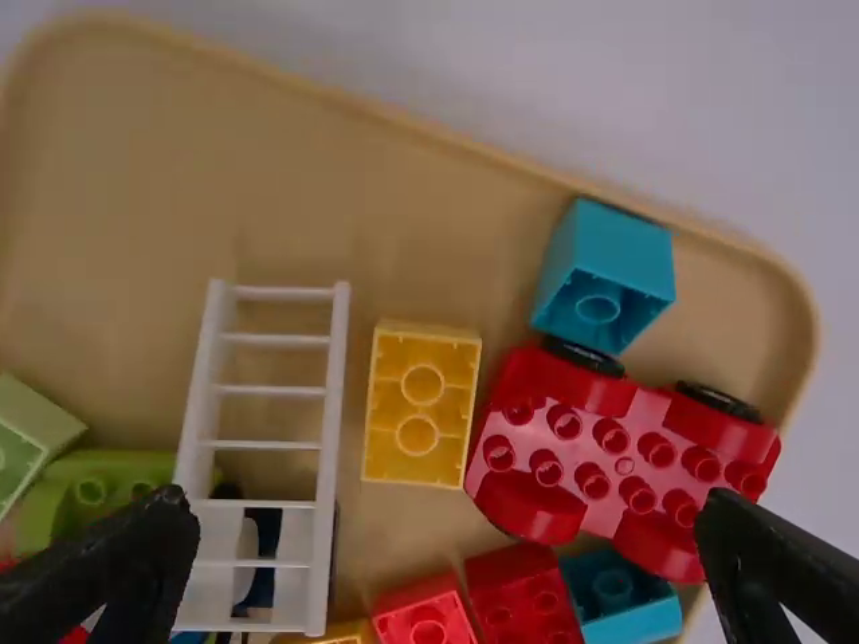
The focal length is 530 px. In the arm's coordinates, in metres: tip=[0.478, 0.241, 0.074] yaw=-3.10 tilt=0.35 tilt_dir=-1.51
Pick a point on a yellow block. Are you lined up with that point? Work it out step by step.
Yellow block: at (419, 407)
Spot straight below the gripper: (445, 413)
Offset right in the picture ≈ -0.008 m
Offset up in the picture ≈ 0.001 m
Picture right, in the arm's axes = (cos(yaw), sin(yaw)) = (cos(-3.10), sin(-3.10)) = (-0.999, -0.042)
Picture up, in the arm's axes = (-sin(yaw), cos(yaw)) = (0.042, -0.999)
Move = offset right * picture right + offset up * picture up = -0.008 * (-0.999, -0.042) + 0.001 * (0.042, -0.999) = (0.008, -0.001) m
New position = tip + move = (0.478, 0.241) + (0.008, -0.001) = (0.486, 0.240) m
Distance to move = sqrt(0.008^2 + (-0.001)^2) = 0.008 m
Lined up (within 0.02 m)? 0.008 < 0.02, so yes
